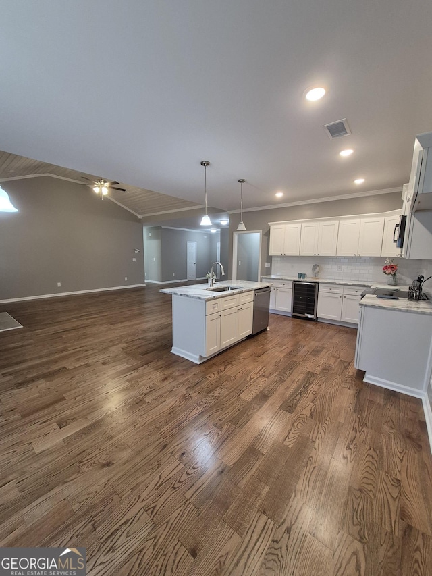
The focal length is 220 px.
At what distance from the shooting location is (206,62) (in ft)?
5.15

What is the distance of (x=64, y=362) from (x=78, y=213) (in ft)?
20.9

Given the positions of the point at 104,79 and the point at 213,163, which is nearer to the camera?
the point at 104,79

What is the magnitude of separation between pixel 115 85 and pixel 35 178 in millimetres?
6652

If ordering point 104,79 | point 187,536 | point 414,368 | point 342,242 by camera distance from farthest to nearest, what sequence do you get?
point 342,242 → point 414,368 → point 104,79 → point 187,536

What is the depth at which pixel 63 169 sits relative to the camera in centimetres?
634

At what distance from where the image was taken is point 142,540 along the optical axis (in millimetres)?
1116

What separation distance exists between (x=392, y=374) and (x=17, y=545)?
3250 millimetres

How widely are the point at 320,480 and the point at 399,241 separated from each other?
2593 mm

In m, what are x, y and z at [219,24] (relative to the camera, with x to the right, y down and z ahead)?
(0.02, -1.55, 1.30)

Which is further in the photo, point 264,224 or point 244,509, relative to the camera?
point 264,224

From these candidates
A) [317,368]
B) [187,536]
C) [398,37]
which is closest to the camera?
[187,536]

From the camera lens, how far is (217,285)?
379 cm

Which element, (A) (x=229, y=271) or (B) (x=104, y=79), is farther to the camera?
(A) (x=229, y=271)

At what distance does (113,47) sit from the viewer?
1.47 meters

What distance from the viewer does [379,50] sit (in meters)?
1.46

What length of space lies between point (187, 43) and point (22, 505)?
298 cm

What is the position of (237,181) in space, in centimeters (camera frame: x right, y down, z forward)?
(41, -196, 409)

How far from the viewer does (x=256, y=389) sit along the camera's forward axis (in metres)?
2.39

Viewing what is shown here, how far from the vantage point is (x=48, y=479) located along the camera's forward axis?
142 centimetres

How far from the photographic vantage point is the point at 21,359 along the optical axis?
2.98 meters

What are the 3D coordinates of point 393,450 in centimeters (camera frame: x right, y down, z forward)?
(135, 124, 168)

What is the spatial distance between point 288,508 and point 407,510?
686mm
